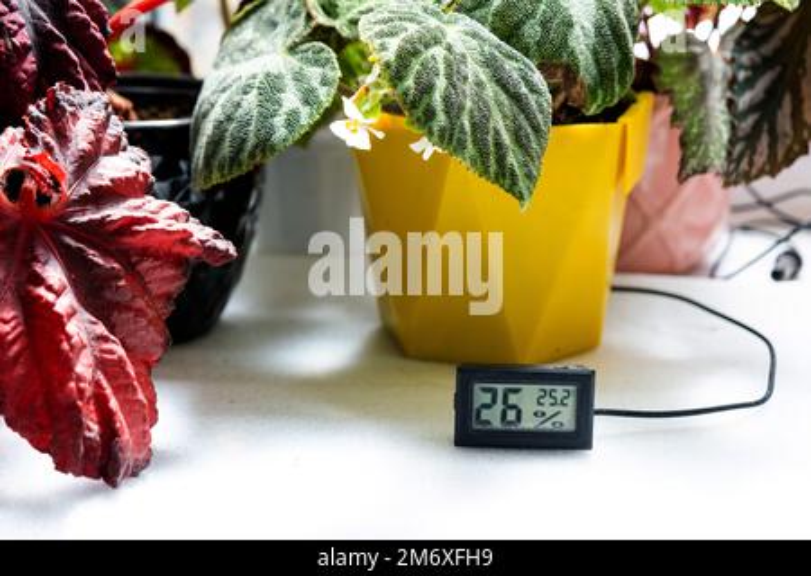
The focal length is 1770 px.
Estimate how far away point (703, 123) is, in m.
0.688
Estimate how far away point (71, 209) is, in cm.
56.6
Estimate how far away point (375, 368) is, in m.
0.692
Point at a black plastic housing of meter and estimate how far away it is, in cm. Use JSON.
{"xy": [525, 407], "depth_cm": 61.2}
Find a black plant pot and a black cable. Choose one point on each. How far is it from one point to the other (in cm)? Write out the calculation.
Black plant pot: at (179, 189), depth: about 67.0 cm
Black cable: at (707, 409), depth: about 64.2 cm
Offset in the image plane: about 21.2 cm
Depth offset = 67.0 - 64.2 = 2.8 cm
Total distance = sqrt(offset in the image plane^2 + depth offset^2) = sqrt(21.2^2 + 2.8^2) = 21.4 cm
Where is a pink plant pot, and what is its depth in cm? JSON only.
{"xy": [671, 209], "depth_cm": 79.2}
